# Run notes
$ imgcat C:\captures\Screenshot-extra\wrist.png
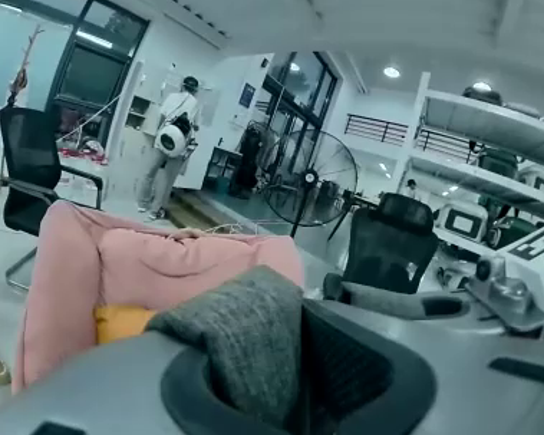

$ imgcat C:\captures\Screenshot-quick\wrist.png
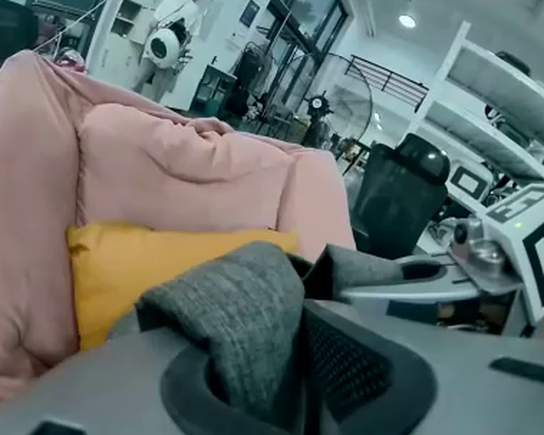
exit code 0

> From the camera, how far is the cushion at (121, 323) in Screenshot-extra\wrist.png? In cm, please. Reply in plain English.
The camera is 38 cm from the cushion at (121, 323) in Screenshot-extra\wrist.png.
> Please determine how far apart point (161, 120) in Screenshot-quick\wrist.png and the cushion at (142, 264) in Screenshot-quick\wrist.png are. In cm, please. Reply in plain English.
Approximately 21 cm.
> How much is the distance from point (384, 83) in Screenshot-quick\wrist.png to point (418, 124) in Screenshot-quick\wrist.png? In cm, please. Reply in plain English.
I'd say 616 cm.
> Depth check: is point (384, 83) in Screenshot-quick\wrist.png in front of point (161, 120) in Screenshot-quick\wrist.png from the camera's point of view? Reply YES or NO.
NO
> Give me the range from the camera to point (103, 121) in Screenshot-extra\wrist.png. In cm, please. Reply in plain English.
Roughly 267 cm from the viewpoint.
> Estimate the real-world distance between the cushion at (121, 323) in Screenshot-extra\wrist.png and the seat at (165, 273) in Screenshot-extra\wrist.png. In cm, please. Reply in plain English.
I'd say 14 cm.
